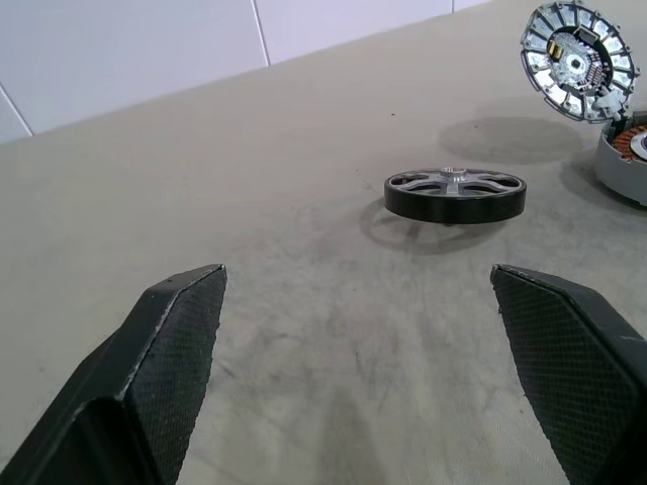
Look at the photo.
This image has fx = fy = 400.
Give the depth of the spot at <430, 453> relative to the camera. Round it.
15cm

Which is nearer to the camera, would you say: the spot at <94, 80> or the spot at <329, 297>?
the spot at <329, 297>

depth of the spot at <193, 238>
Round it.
28cm

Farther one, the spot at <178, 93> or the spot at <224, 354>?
the spot at <178, 93>

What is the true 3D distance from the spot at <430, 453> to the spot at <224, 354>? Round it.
10cm

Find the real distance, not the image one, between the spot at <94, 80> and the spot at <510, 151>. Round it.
54cm

